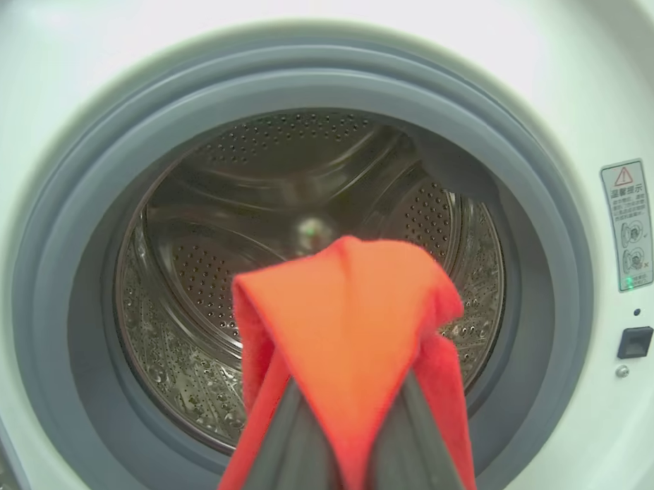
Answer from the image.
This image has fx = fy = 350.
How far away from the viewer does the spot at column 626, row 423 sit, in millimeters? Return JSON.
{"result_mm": 209}

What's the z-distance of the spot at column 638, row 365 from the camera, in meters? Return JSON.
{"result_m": 0.200}

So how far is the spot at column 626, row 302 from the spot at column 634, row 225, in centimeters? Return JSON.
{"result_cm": 5.0}

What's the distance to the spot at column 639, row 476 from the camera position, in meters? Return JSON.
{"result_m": 0.216}

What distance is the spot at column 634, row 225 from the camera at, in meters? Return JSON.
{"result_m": 0.171}

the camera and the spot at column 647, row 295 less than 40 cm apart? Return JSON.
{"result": true}

